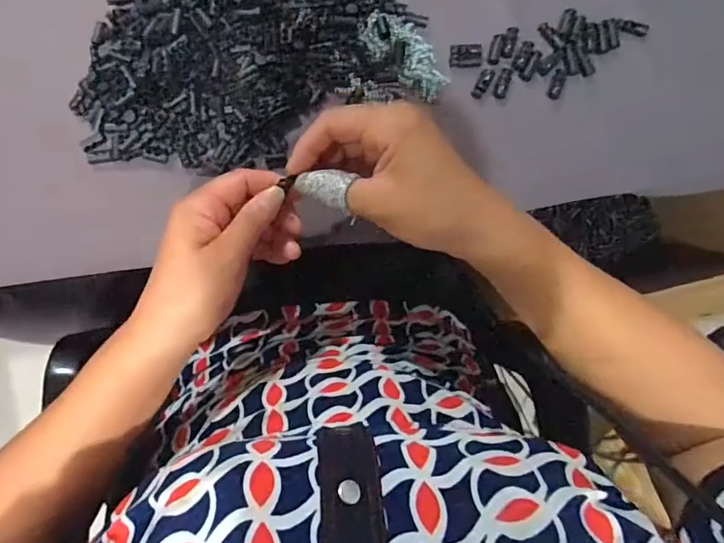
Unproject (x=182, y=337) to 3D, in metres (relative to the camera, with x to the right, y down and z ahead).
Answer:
(-0.107, 0.038, 0.284)

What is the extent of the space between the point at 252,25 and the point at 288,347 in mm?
258

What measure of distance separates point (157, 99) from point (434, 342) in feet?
1.00

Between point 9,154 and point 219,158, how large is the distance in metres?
0.25

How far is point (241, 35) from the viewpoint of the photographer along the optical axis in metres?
0.36

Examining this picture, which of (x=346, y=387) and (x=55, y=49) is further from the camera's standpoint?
(x=55, y=49)

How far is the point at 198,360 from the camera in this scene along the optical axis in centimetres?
41.8

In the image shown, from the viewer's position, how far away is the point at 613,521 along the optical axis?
0.24 metres

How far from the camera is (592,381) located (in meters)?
0.33

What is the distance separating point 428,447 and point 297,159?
0.585 feet

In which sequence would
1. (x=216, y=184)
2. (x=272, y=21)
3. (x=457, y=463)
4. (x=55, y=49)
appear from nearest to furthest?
(x=457, y=463) → (x=216, y=184) → (x=272, y=21) → (x=55, y=49)

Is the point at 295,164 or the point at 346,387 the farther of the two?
the point at 346,387

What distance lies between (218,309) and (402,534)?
0.15 metres

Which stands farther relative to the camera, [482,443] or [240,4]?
[240,4]

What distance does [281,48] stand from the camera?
36.9 cm

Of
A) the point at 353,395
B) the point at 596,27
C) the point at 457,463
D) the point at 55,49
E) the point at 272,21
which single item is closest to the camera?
the point at 457,463

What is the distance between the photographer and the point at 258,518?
0.22 meters

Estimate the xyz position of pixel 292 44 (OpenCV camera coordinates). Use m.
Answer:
(-0.056, -0.179, 0.371)

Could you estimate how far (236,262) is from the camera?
0.29 metres

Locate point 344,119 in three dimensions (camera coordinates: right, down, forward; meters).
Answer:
(-0.011, -0.088, 0.279)

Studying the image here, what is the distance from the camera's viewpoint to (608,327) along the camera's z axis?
1.038 ft

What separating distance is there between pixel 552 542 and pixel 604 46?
376 millimetres

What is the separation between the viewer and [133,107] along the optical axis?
1.141 feet
